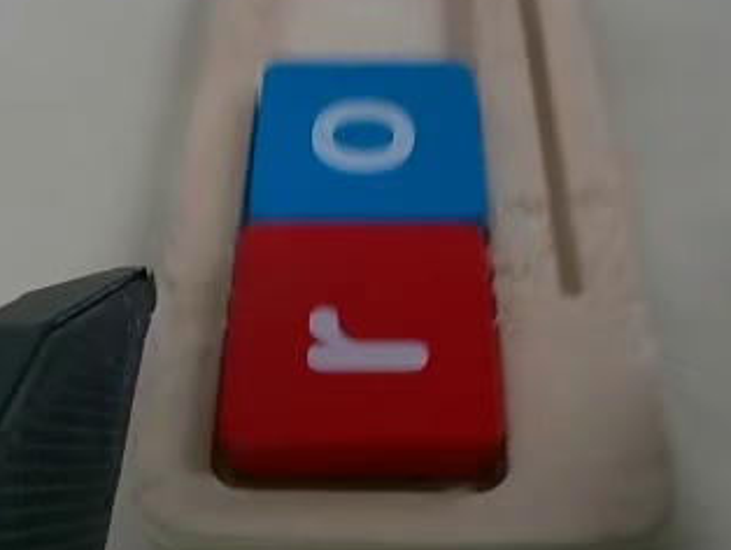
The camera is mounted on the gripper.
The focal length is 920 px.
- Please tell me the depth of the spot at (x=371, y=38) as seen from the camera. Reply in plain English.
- Looks like 160 millimeters.
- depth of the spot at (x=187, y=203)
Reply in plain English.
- 133 millimeters.
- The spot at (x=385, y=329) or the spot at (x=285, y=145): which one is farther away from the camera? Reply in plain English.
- The spot at (x=285, y=145).
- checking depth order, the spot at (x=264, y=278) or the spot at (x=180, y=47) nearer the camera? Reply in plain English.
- The spot at (x=264, y=278) is in front.
